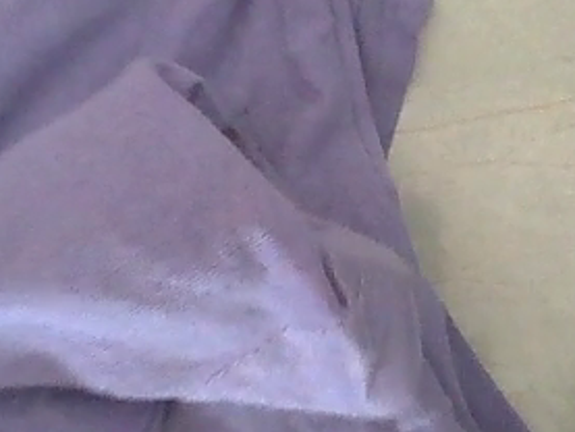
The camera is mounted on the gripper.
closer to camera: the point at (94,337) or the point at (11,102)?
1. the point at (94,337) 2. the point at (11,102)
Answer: 1. the point at (94,337)
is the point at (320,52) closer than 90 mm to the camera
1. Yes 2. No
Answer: 2. No
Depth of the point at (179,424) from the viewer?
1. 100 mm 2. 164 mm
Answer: 2. 164 mm
